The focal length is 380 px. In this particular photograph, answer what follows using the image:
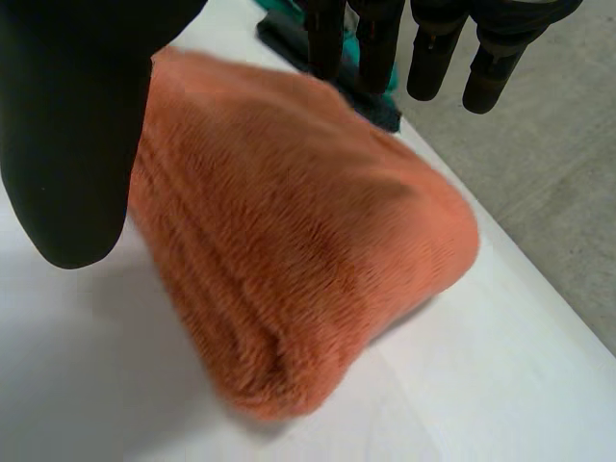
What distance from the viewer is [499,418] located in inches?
8.93

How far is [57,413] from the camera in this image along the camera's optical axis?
0.10 metres

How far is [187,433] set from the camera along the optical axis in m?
0.11

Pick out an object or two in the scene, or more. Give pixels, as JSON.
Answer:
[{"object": "thick towel", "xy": [290, 250]}]

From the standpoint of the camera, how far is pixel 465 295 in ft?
1.06

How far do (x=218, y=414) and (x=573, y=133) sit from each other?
2.274ft

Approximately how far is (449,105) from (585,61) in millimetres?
218

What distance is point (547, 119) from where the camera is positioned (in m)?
0.62

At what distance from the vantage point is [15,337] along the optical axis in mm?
105

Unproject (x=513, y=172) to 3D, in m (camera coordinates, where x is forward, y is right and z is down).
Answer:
(0.655, 0.363, -0.096)

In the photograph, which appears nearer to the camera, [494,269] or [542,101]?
[494,269]

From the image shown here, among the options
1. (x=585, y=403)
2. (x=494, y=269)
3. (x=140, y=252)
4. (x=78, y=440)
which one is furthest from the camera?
(x=494, y=269)

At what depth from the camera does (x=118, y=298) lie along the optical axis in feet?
0.42

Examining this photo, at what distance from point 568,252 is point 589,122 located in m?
0.21

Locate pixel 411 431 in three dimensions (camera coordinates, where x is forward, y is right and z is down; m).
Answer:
(0.173, 0.049, 0.094)

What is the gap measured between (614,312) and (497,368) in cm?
43.2

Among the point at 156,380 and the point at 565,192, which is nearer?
the point at 156,380

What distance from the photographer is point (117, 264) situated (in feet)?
0.45
